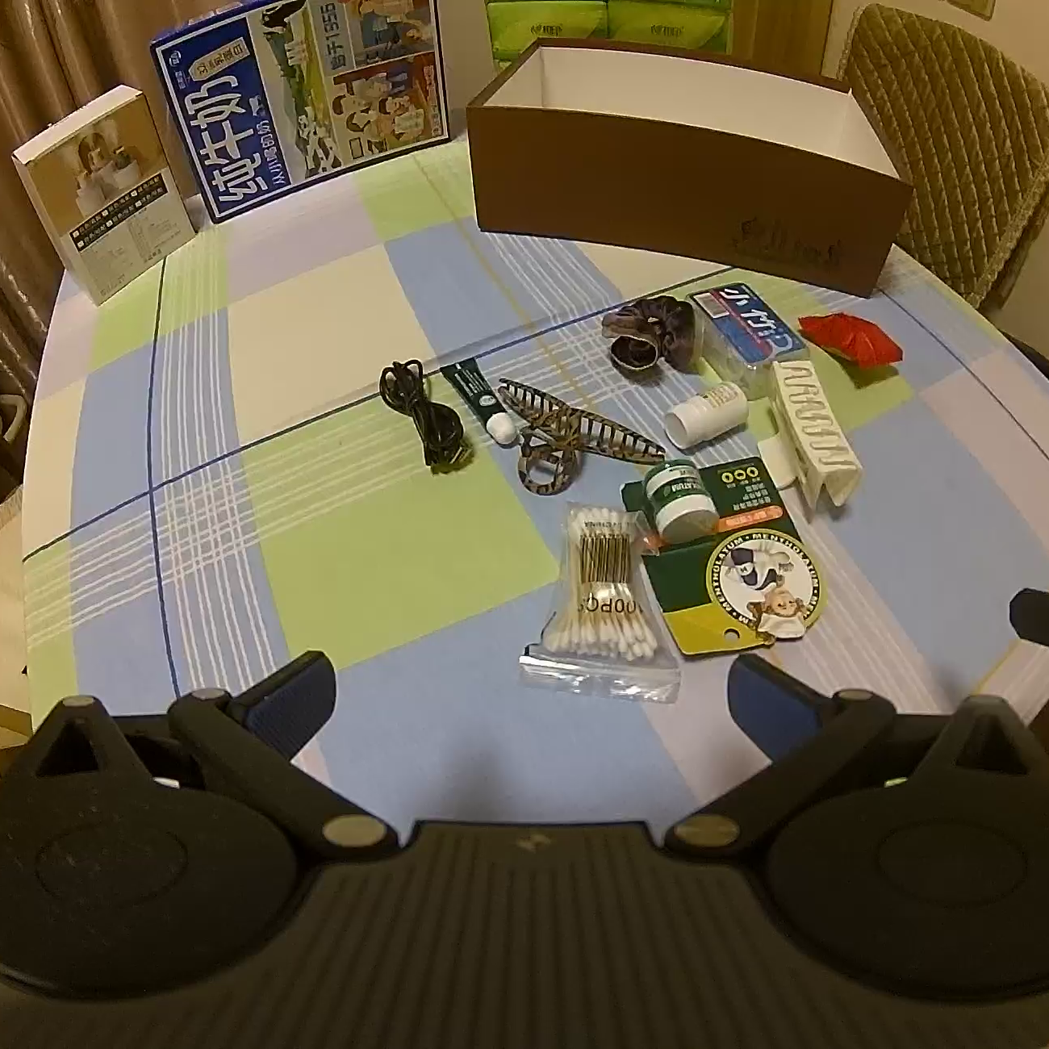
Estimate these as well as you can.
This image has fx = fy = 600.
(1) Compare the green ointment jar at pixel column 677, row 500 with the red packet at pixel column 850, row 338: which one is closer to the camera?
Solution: The green ointment jar.
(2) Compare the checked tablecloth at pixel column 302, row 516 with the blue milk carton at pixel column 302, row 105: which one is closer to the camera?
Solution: The checked tablecloth.
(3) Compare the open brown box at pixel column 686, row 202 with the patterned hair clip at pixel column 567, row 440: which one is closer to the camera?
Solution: The patterned hair clip.
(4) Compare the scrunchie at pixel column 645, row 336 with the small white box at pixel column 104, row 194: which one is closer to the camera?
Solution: The scrunchie.
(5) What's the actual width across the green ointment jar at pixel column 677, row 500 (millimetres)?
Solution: 31 millimetres.
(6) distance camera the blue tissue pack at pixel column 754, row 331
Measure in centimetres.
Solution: 37 centimetres.
